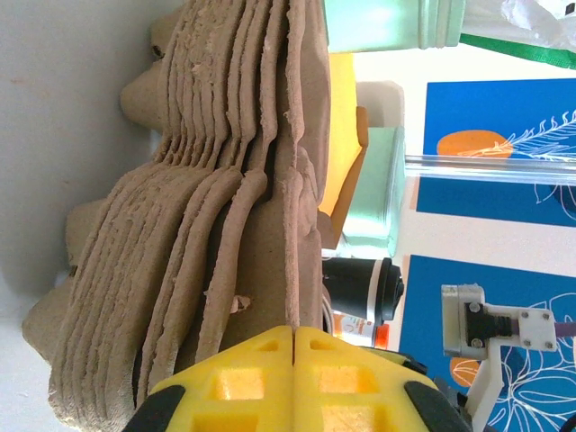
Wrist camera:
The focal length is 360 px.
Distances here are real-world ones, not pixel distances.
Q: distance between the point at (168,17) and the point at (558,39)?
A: 8.4 inches
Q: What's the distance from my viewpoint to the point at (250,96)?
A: 4.6 inches
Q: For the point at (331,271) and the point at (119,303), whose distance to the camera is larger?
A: The point at (331,271)
